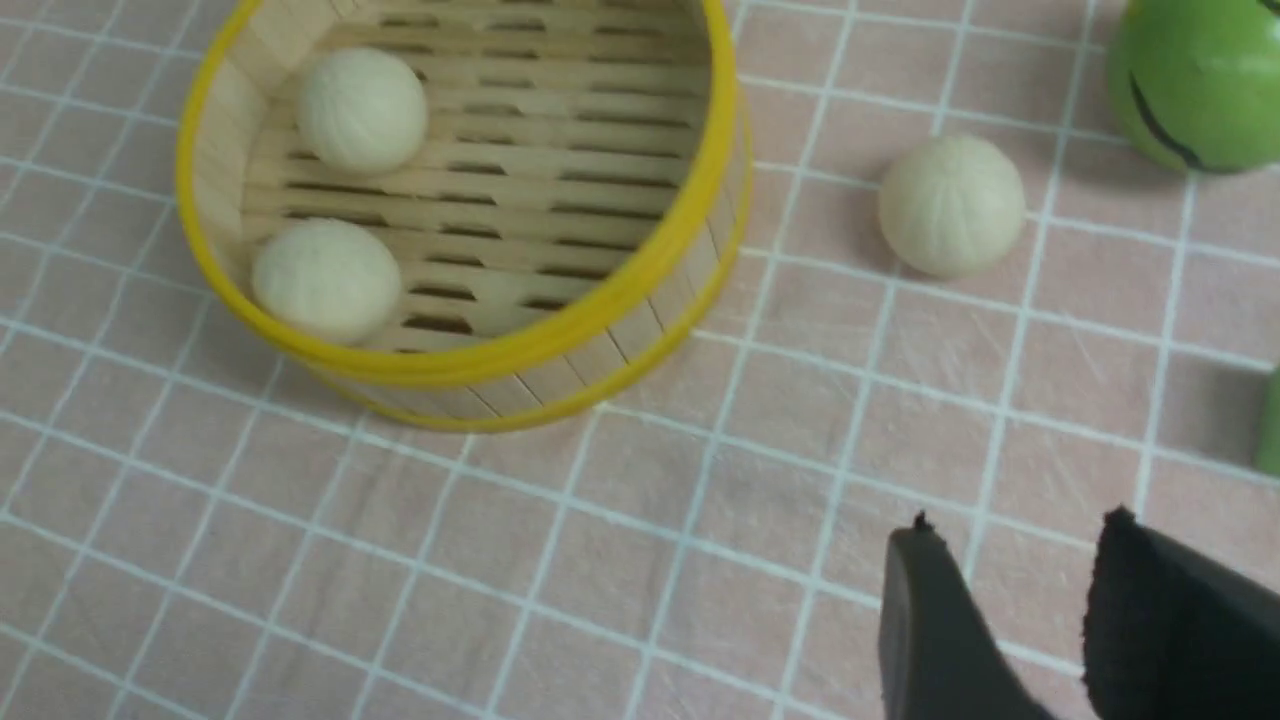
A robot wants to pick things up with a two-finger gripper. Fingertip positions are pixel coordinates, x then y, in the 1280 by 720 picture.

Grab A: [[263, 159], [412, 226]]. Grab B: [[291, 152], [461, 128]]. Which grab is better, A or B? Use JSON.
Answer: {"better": "B", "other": "slips"}

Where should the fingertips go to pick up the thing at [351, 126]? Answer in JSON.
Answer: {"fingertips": [[308, 184], [447, 76]]}

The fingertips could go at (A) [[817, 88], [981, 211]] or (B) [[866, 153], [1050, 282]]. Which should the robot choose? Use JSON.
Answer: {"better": "B", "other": "finger_hits_object"}

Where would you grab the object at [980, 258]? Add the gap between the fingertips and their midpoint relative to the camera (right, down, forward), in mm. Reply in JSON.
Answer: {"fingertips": [[849, 209], [1050, 233]], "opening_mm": 73, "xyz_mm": [109, -59, 345]}

